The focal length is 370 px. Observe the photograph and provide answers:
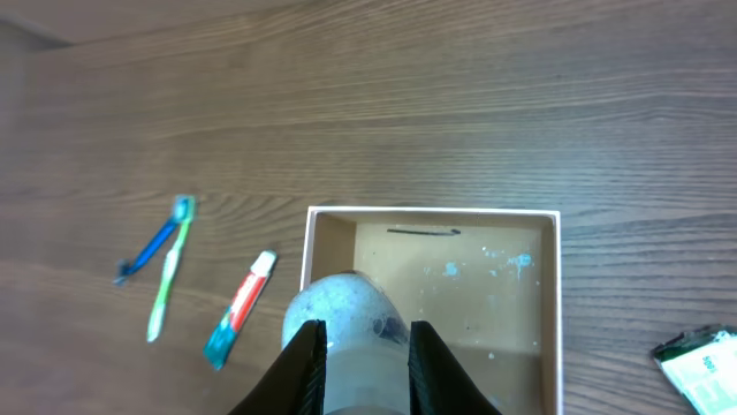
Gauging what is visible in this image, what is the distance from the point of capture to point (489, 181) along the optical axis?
36.1cm

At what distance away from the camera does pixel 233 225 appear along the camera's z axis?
459 mm

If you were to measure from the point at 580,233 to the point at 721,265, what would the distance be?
0.098m

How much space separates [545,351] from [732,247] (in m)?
0.164

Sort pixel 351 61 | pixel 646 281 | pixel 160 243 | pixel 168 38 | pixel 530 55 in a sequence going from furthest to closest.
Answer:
pixel 168 38
pixel 160 243
pixel 351 61
pixel 530 55
pixel 646 281

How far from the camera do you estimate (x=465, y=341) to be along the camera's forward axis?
0.343 m

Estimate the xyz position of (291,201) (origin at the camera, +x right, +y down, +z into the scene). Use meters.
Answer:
(-0.085, -0.006, 0.435)

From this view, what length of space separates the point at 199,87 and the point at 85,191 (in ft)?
0.823

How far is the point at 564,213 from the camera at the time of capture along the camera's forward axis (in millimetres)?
333

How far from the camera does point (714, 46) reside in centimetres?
31.4

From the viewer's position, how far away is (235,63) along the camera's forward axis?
0.502 meters

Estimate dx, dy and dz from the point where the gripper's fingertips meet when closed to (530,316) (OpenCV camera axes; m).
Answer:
(0.145, 0.062, 0.232)

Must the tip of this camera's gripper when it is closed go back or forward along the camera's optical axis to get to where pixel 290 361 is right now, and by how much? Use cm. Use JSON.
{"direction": "back", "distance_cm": 2.4}

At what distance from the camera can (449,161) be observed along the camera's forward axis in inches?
14.86

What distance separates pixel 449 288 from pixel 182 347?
33.5 centimetres

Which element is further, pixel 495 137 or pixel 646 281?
pixel 495 137

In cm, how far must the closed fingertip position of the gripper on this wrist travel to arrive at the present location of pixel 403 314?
28.4

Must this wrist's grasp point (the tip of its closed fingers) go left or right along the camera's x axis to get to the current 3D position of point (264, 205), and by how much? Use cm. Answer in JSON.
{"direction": "left", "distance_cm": 12.1}

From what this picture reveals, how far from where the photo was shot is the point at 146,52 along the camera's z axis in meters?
0.571

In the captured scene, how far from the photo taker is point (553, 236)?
255mm

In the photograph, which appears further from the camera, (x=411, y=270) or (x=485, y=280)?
(x=411, y=270)

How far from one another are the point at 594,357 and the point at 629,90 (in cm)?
23.5

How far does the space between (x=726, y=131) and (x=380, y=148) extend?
0.296 metres

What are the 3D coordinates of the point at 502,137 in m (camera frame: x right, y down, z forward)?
(0.134, -0.066, 0.363)

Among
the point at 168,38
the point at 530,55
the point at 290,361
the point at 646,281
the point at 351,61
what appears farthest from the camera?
the point at 168,38

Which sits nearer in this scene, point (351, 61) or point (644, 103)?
point (644, 103)

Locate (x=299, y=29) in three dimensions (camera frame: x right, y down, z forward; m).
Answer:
(-0.083, -0.224, 0.473)
